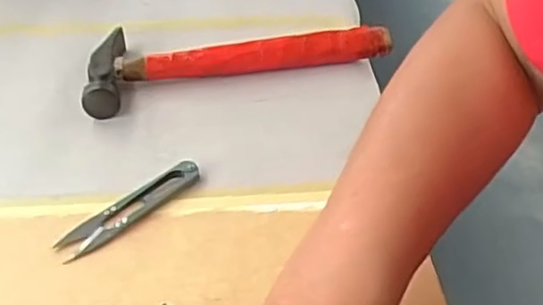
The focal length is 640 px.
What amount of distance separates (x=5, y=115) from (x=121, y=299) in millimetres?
210

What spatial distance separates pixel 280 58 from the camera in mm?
514

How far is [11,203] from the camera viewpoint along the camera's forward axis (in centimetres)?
41.9

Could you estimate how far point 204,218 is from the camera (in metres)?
0.405

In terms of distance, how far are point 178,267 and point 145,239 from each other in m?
0.033

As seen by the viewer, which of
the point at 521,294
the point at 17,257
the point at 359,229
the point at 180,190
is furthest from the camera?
the point at 521,294

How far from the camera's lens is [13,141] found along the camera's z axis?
465mm

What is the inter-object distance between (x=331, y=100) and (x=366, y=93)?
3.0cm

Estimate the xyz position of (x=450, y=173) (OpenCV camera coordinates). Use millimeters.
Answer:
(87, 10, 312)

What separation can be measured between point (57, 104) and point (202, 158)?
138 millimetres

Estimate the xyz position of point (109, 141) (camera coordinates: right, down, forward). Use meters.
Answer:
(-0.120, -0.008, 0.466)

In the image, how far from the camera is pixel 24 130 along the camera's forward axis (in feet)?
1.558

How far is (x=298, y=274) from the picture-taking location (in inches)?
10.75

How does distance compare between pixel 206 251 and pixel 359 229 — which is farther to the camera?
pixel 206 251

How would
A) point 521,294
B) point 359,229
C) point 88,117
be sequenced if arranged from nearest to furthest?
point 359,229
point 88,117
point 521,294

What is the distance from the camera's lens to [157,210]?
1.340 ft

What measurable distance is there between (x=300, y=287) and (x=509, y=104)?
0.527 ft

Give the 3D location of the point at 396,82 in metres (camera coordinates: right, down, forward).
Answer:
(0.068, -0.038, 0.351)

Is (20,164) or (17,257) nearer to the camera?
(17,257)

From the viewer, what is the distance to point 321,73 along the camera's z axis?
20.44 inches

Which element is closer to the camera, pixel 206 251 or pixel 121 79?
pixel 206 251

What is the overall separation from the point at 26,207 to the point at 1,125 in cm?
9.2

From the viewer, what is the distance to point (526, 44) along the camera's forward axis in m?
0.328
